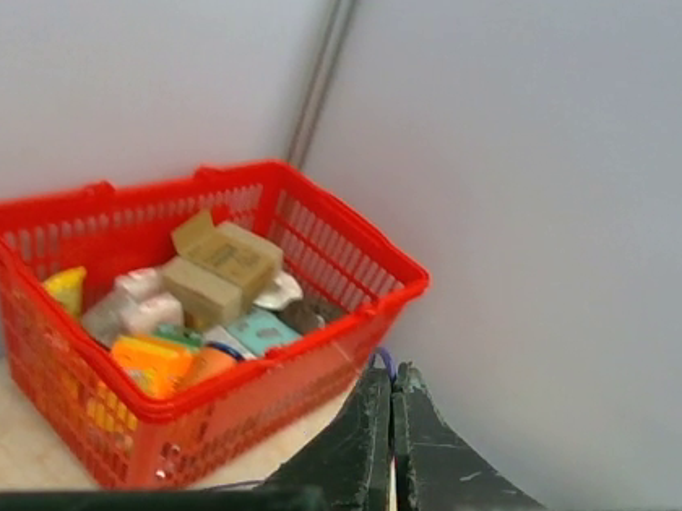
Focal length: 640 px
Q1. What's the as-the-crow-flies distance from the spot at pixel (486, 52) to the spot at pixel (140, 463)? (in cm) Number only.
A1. 63.7

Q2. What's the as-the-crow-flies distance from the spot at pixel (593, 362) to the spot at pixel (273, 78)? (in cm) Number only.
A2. 59.6

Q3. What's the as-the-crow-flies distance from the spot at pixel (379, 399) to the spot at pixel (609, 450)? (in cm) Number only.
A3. 84.1

